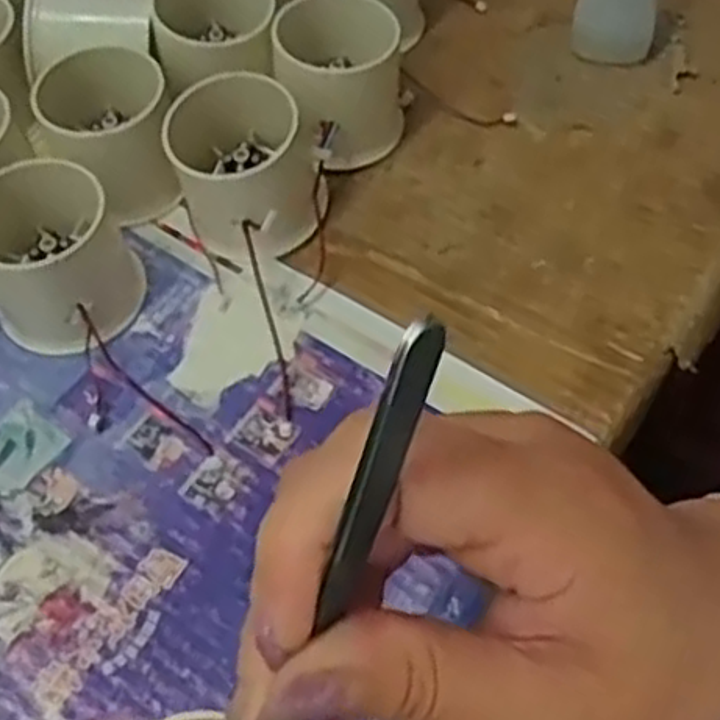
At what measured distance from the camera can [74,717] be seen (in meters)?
0.303

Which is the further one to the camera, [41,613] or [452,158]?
[452,158]

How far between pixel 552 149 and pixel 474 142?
3.3 cm

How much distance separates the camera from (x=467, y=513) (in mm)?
171

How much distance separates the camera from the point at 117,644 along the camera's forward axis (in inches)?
12.40

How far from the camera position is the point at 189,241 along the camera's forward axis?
1.324ft

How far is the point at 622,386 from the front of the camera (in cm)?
35.2

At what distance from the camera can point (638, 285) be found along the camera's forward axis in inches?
14.68

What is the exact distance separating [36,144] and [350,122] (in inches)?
4.97

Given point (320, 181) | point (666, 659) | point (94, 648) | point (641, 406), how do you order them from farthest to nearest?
point (320, 181) → point (641, 406) → point (94, 648) → point (666, 659)

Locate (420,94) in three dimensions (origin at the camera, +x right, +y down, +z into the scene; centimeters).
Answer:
(2.7, -11.7, 43.5)

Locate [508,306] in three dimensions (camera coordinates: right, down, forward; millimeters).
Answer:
(56, -20, 373)

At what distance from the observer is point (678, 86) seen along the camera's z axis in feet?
1.411

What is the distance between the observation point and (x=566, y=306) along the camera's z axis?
1.213 ft

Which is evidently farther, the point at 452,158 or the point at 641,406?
the point at 452,158

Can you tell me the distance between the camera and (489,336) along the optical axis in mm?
366

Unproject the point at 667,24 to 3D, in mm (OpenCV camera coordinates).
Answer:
(141, -154, 451)

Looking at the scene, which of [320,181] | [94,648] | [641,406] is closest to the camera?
[94,648]

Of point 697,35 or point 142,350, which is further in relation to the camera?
point 697,35

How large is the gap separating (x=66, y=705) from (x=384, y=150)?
0.246 m

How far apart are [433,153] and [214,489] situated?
0.569 feet

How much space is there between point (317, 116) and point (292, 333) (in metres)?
0.092

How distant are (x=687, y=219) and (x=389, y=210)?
11.8cm
